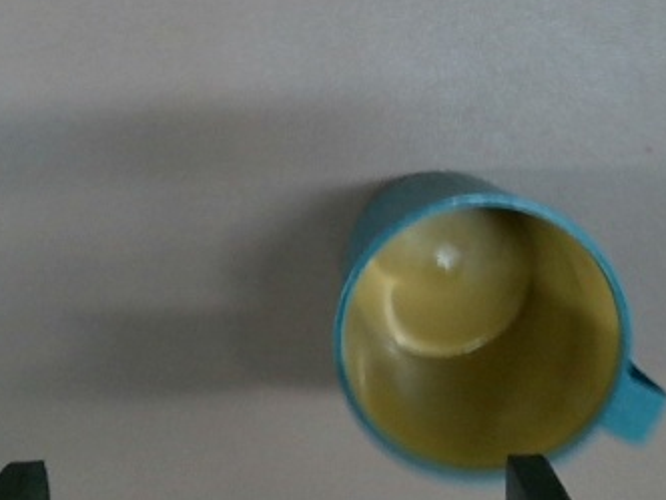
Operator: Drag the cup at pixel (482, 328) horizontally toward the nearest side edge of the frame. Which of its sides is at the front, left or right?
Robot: Right.
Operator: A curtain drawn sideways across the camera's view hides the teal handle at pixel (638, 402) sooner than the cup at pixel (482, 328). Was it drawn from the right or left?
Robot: Right.
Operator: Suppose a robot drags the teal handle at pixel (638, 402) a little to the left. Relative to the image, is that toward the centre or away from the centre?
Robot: Toward the centre.
